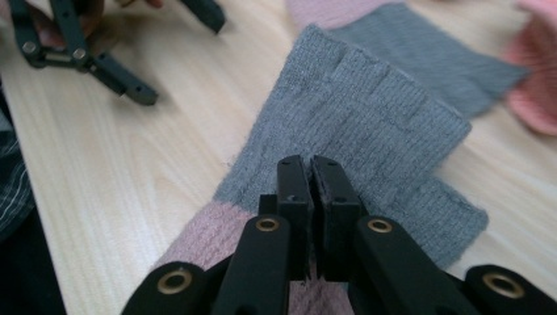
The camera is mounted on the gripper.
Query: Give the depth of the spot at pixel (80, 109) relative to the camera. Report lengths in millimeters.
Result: Around 213 mm
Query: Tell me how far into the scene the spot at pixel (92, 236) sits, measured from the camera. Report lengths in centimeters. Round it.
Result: Around 16 cm
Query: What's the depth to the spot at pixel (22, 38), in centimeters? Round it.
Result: Around 16 cm
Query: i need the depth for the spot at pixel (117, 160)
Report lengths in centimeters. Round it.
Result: Around 19 cm
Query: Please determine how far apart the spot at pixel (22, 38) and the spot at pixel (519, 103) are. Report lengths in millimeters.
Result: Around 285 mm
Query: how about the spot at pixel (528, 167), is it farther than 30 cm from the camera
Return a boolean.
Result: False
